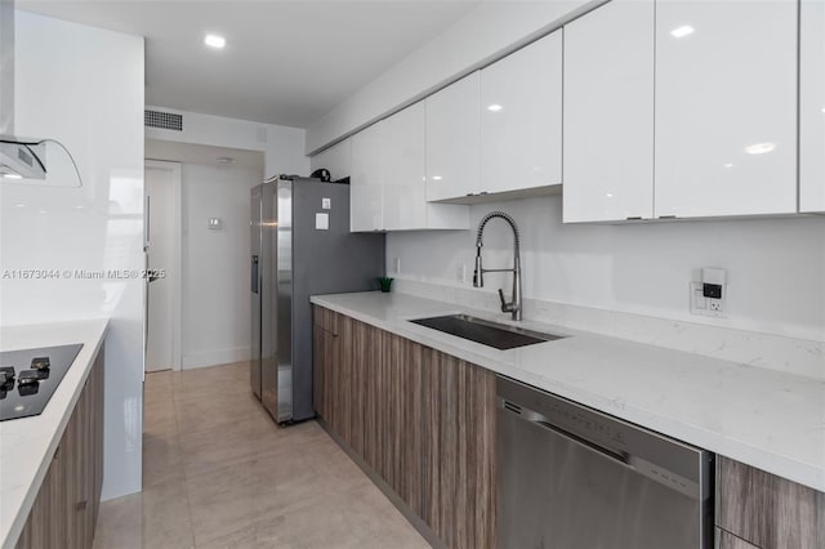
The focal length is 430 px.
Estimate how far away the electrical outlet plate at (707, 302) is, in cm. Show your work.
Edges: (689, 300), (724, 300)
Actual span ~ 12.4 cm
Apparent span = 724 - 689 = 35 px
Depth = focal length * actual span / apparent span = 430 * 12.4 / 35 = 152.3 cm
